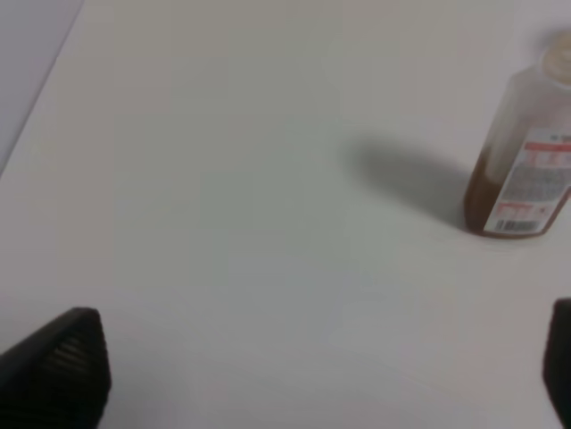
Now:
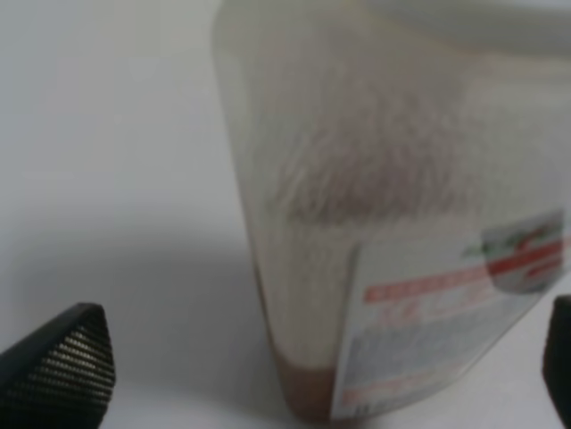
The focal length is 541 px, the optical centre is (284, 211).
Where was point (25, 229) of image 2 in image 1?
[371, 154]
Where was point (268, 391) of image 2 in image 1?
[454, 227]
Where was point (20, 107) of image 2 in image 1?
[370, 108]
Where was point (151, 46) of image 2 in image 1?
[429, 94]
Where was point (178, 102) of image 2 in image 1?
[437, 121]
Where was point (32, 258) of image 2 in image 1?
[373, 165]
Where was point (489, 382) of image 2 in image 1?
[540, 247]
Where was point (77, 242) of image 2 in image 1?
[390, 163]
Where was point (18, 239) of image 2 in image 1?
[368, 157]
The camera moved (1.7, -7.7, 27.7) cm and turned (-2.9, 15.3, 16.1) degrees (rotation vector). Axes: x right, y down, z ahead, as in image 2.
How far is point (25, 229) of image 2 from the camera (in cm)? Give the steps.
Match in image 1: (371, 154)
Lens distortion: small
Without the rotation = (371, 154) rotated by (2.9, -15.3, -16.1) degrees = (204, 125)
Disparity in x = 204 - 25 = 179 px
Pixels from centre = 204 - 284 = -80 px
Depth = (focal length * move right - pixels from centre * move ahead) / disparity = (541 * 1.7 - (-80) * 27.7) / 179 = (919.7 - (-2216)) / 179 = 3135.7 / 179 = 17.5 cm
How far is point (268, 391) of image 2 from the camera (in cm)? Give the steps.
Match in image 1: (454, 227)
Lens distortion: small
Without the rotation = (454, 227) rotated by (2.9, -15.3, -16.1) degrees = (300, 174)
Disparity in y = 174 - 391 = -217 px
Pixels from centre = 174 - 211 = -37 px
Depth = (focal length * move down - pixels from centre * move ahead) / disparity = (541 * (-7.7) - (-37) * 27.7) / (-217) = (-4165.7 - (-1024.9)) / (-217) = -3140.8 / (-217) = 14.5 cm
